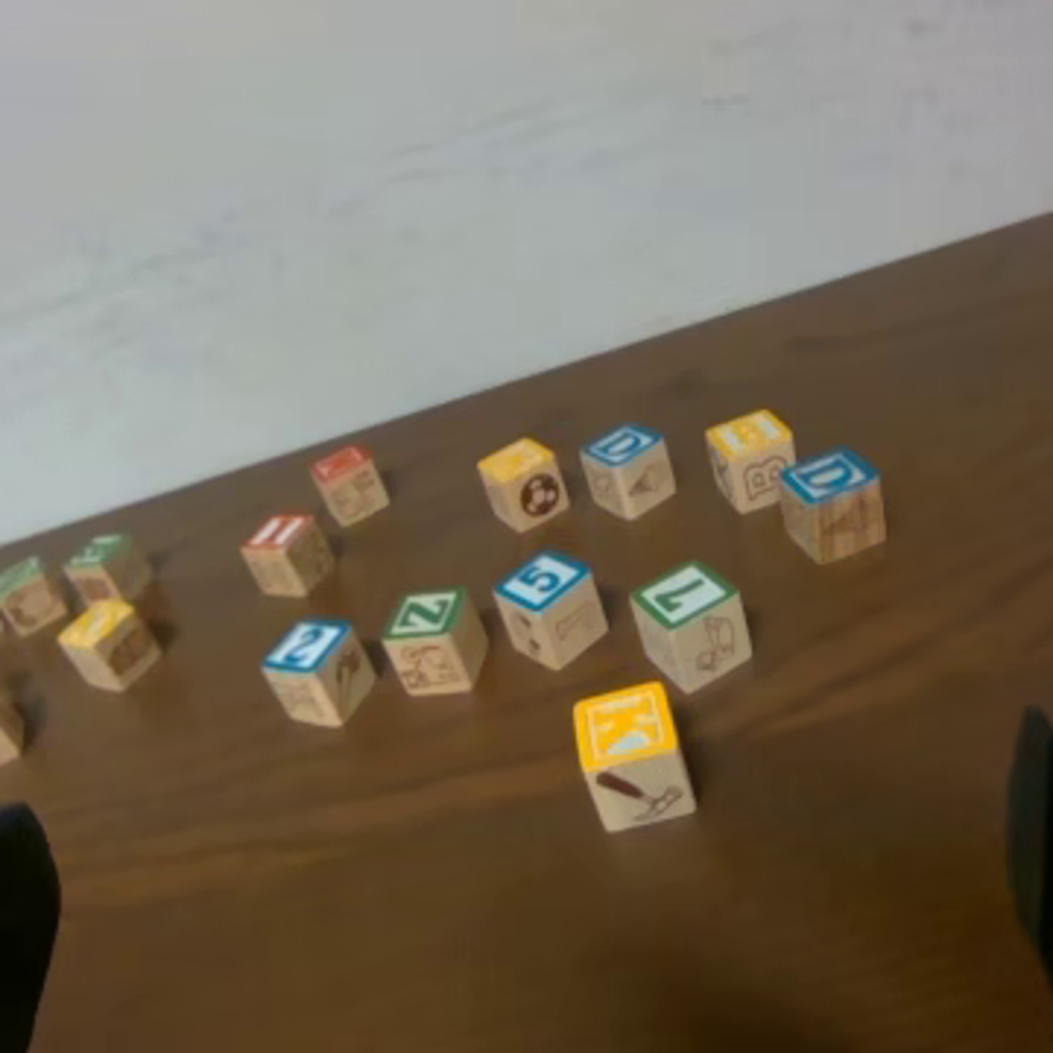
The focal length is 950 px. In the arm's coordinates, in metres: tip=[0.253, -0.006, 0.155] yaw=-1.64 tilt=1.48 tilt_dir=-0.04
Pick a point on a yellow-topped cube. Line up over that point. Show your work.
Yellow-topped cube: at (627, 750)
Where the gripper would land: below the picture
Offset right in the picture ≈ -0.001 m
Offset up in the picture ≈ 0.151 m
Picture right, in the arm's axes = (cos(yaw), sin(yaw)) = (cos(-1.64), sin(-1.64)) = (-0.069, -0.998)
Picture up, in the arm's axes = (-sin(yaw), cos(yaw)) = (0.998, -0.069)
Move = offset right * picture right + offset up * picture up = -0.001 * (-0.069, -0.998) + 0.151 * (0.998, -0.069) = (0.151, -0.009) m
Target = tip + move = (0.253, -0.006) + (0.151, -0.009) = (0.404, -0.015) m
Distance to move = sqrt(0.151^2 + (-0.009)^2) = 0.151 m
Lined up before the move (within 0.02 m)? 0.151 >= 0.02, so no
